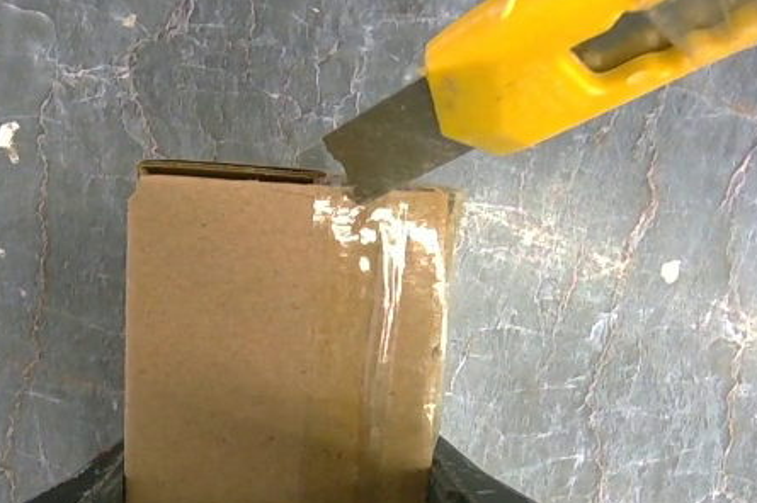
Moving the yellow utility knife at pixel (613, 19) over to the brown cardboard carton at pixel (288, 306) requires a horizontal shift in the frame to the left.
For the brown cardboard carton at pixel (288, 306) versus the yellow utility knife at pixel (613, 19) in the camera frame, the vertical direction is down.
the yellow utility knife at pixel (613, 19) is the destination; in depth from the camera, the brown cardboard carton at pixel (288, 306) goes closer
